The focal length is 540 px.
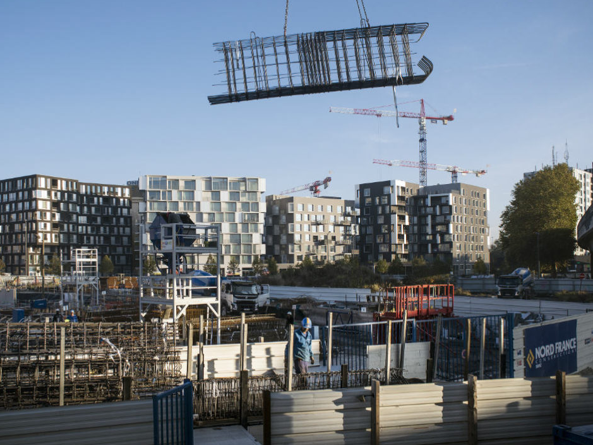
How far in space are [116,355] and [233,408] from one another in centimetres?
395

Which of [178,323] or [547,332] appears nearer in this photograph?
[547,332]

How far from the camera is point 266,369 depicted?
1460 cm

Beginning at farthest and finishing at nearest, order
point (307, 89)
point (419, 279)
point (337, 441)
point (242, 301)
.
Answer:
point (419, 279)
point (242, 301)
point (307, 89)
point (337, 441)

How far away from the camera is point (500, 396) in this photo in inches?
354

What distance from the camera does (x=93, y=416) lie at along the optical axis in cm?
729

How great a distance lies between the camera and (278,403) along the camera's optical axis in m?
8.12

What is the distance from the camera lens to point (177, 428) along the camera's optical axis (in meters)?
7.88

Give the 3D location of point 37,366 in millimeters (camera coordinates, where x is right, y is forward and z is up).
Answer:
(-5791, 12039, -3227)

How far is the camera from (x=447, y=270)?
73.1 metres

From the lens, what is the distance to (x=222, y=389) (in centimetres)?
1054

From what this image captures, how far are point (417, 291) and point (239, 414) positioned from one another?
18611 millimetres

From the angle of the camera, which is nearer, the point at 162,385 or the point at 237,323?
the point at 162,385

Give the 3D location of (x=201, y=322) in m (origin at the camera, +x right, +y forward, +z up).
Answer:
(-2.38, 13.57, -2.51)

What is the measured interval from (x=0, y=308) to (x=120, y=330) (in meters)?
24.4

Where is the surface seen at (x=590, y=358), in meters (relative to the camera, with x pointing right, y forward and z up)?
(8.51, 15.85, -3.92)

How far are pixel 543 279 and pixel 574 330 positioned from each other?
36.2 m

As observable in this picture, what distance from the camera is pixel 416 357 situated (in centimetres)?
1539

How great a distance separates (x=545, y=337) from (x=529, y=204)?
55.0 meters

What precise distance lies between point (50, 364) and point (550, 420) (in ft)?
33.9

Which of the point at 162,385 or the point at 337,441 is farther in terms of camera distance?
the point at 162,385

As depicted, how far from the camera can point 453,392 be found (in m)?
8.77

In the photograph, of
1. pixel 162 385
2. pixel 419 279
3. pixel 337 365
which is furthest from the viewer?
pixel 419 279
